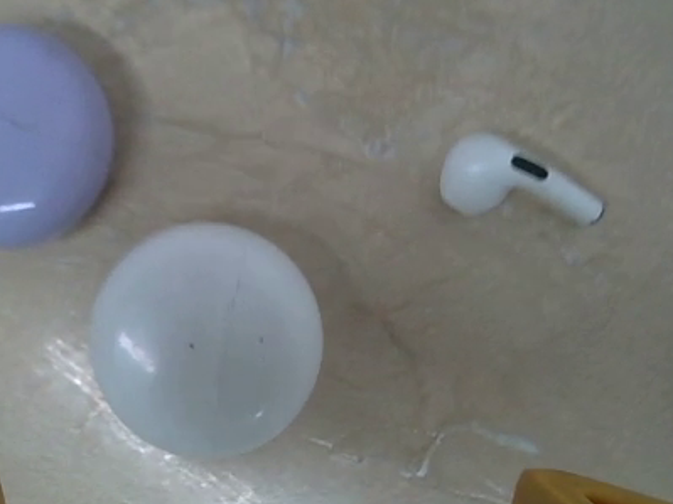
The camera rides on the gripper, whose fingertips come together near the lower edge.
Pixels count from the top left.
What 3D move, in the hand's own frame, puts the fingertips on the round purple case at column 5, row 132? 2.1 inches to the left, 1.3 inches up and 2.7 inches forward
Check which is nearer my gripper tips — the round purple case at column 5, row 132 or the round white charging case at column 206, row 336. the round white charging case
